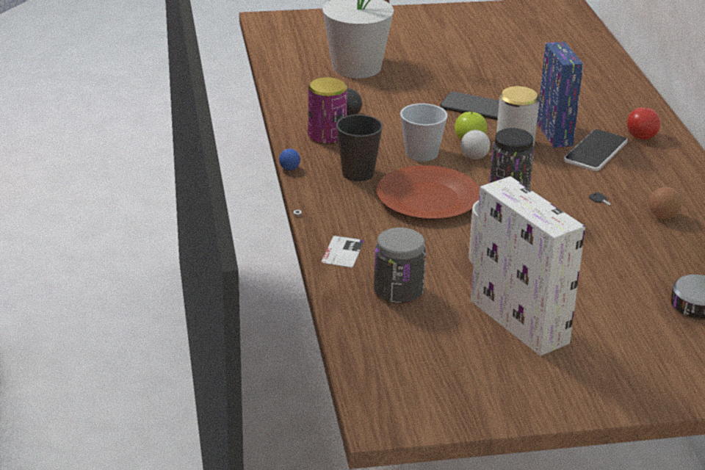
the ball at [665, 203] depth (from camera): 240 centimeters.
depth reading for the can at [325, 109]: 260 centimeters.
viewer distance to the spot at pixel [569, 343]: 212 centimeters.
